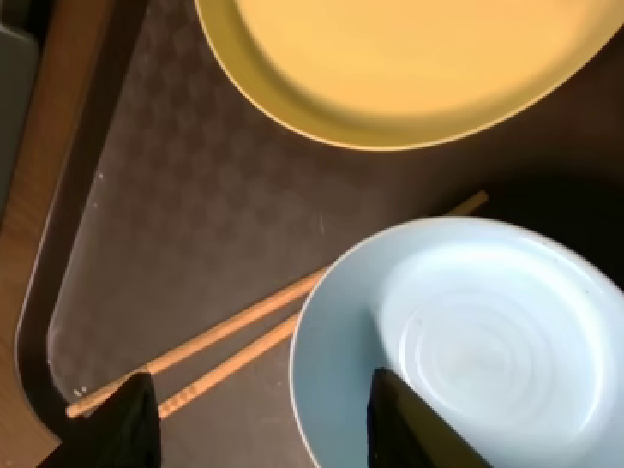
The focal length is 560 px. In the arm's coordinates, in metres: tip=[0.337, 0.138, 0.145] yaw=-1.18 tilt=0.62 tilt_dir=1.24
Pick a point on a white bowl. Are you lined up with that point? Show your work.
White bowl: at (456, 302)
Where the gripper would land if lowered straight down: (427, 293)
Error right in the picture ≈ 0.012 m
Error up in the picture ≈ -0.003 m
Picture right, in the arm's axes = (cos(yaw), sin(yaw)) = (cos(-1.18), sin(-1.18)) = (0.381, -0.925)
Picture up, in the arm's axes = (-sin(yaw), cos(yaw)) = (0.925, 0.381)
Move = error right × picture right + error up × picture up = 0.012 × (0.381, -0.925) + (-0.003) × (0.925, 0.381) = (0.002, -0.012) m
Goal = tip + move = (0.337, 0.138) + (0.002, -0.012) = (0.339, 0.126) m
Length of the move = √(0.002² + (-0.012)²) = 0.012 m
Lined up (within 0.02 m)? 0.012 < 0.02, so yes
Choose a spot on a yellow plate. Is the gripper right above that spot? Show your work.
Yellow plate: at (400, 21)
Where the gripper would land if lowered straight down: (427, 293)
Error right in the picture ≈ -0.013 m
Error up in the picture ≈ 0.111 m
Picture right, in the arm's axes = (cos(yaw), sin(yaw)) = (cos(-1.18), sin(-1.18)) = (0.381, -0.925)
Picture up, in the arm's axes = (-sin(yaw), cos(yaw)) = (0.925, 0.381)
Move = error right × picture right + error up × picture up = -0.013 × (0.381, -0.925) + 0.111 × (0.925, 0.381) = (0.098, 0.054) m
Goal = tip + move = (0.337, 0.138) + (0.098, 0.054) = (0.435, 0.192) m
Length of the move = √(0.098² + 0.054²) = 0.112 m
Lined up (within 0.02 m)? 0.112 ≥ 0.02, so no
